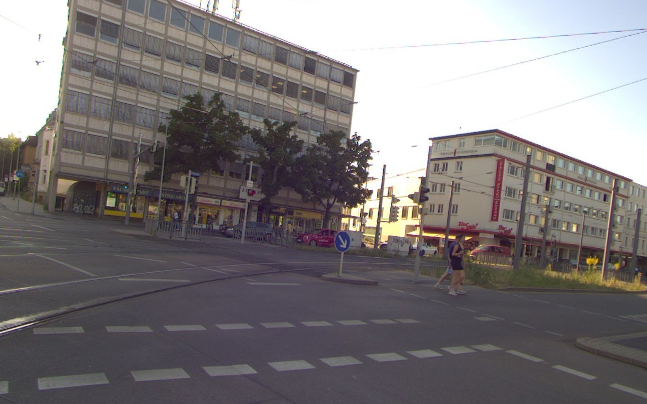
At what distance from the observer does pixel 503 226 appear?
185 feet

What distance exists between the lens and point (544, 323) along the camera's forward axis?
32.0 feet

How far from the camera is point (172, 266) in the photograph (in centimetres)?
1112

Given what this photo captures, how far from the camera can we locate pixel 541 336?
807 centimetres

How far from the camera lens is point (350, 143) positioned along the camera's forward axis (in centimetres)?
4432

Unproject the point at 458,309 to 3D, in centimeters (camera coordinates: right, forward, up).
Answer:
(316, 1008, -242)

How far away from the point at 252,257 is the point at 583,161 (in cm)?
6589

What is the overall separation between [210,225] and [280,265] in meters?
28.4

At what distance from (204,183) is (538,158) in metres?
45.7

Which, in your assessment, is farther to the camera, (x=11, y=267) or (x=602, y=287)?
(x=602, y=287)

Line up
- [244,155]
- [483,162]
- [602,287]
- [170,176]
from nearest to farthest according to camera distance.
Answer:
[602,287] < [170,176] < [244,155] < [483,162]

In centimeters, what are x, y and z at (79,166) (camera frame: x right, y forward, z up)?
(-2013, 3516, 284)

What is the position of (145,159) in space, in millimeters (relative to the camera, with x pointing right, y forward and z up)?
(-15845, 38141, 3665)

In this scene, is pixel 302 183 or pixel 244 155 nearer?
pixel 302 183

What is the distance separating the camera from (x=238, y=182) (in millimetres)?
43222

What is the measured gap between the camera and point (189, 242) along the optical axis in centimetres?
2077

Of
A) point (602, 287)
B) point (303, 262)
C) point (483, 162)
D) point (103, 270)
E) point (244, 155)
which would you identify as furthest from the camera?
point (483, 162)

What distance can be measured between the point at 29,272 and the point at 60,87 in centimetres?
3842

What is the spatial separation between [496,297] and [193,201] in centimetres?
2831

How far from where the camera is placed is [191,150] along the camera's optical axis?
40396 millimetres

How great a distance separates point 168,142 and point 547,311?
3324 cm

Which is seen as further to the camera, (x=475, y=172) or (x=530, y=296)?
(x=475, y=172)

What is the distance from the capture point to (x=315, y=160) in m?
39.8
